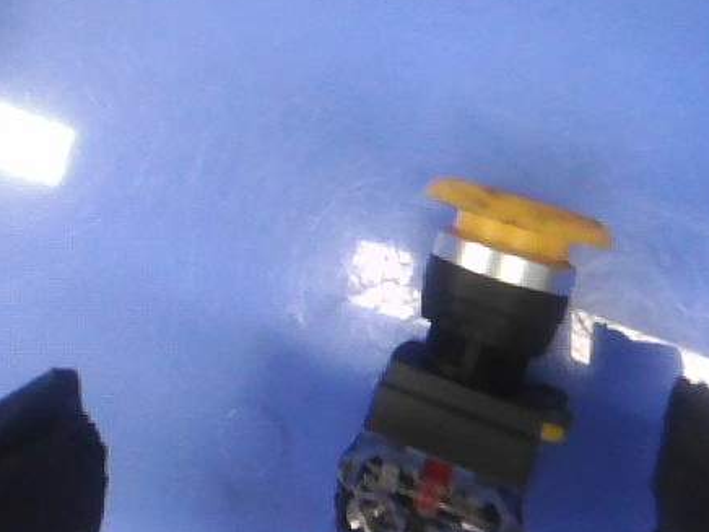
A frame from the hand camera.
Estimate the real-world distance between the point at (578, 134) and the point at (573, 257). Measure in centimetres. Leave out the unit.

2.9

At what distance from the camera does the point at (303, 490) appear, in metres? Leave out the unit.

0.191

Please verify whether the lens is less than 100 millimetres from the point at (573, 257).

nope

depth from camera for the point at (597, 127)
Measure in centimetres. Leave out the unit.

18.2

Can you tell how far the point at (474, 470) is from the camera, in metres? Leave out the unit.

0.155

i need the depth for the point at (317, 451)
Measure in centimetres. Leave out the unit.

19.1

